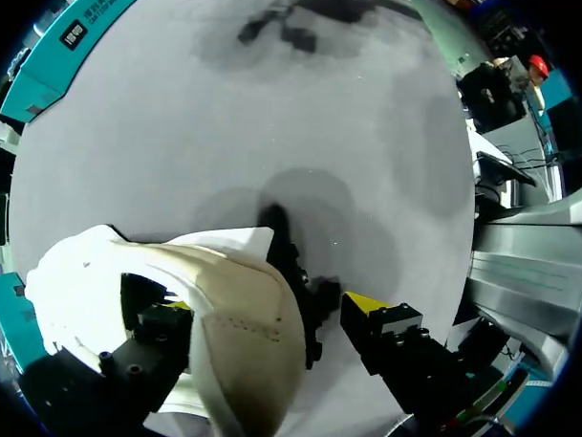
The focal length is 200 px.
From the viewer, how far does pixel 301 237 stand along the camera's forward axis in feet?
0.466

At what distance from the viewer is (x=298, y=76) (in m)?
0.143

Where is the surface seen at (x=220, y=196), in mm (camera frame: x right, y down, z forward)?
(-51, -16, 138)

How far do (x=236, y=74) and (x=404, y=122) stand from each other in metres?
0.157

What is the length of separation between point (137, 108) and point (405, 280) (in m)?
0.297

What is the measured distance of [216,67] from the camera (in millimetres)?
138

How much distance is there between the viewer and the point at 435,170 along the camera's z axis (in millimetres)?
152

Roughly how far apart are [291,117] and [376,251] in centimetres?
12.2

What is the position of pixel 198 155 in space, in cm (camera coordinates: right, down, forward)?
(-7.0, -4.8, 13.7)

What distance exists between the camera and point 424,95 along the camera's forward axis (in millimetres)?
153

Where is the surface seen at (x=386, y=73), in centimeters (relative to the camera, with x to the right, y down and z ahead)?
(9.8, -14.9, 15.0)

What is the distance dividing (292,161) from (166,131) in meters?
0.110

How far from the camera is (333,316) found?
0.143 metres

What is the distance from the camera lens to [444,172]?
0.501 feet

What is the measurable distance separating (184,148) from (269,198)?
0.079 m

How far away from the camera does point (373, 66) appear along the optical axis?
0.148 metres

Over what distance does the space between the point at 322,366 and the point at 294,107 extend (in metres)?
0.220

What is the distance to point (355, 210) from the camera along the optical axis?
145 mm
